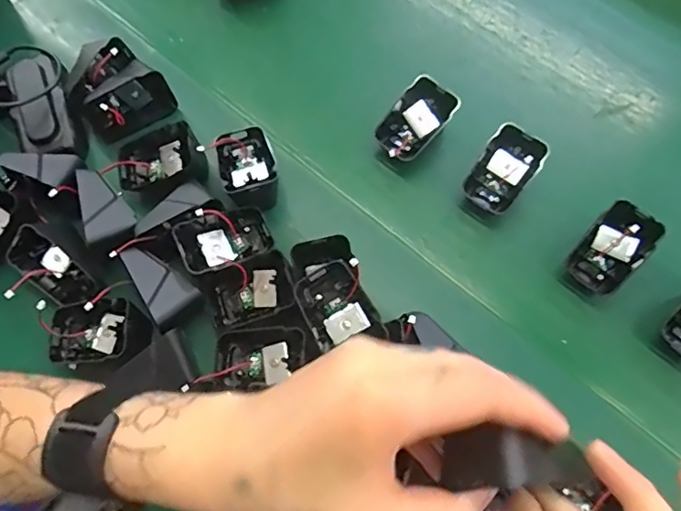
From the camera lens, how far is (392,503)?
0.654 ft

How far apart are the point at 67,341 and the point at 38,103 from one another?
0.651ft

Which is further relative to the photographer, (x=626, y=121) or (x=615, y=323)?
(x=626, y=121)

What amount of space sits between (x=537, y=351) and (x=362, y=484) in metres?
0.254

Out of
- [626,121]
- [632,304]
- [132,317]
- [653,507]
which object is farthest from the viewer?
[626,121]

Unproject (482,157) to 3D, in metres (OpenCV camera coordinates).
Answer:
(0.117, -0.080, 0.440)

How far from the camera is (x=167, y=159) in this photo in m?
0.436

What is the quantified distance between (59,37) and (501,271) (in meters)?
0.458

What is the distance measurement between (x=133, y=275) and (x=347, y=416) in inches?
9.64

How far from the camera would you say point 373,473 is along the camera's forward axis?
0.644 ft

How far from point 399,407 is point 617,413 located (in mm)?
263

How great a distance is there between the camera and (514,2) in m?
0.539

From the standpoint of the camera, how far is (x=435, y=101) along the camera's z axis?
446 mm

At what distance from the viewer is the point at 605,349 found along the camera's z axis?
15.96 inches

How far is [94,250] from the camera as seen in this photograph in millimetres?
399

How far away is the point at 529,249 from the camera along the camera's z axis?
0.440 metres

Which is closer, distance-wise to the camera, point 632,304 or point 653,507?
point 653,507

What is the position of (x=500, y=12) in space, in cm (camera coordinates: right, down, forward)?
(15.7, -23.9, 52.7)

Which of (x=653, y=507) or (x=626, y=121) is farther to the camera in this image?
(x=626, y=121)

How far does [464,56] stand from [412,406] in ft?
1.312

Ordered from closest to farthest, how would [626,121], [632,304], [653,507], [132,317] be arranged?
1. [653,507]
2. [132,317]
3. [632,304]
4. [626,121]

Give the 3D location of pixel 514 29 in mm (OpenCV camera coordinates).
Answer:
(169, -218, 517)

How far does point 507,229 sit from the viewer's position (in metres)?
0.448
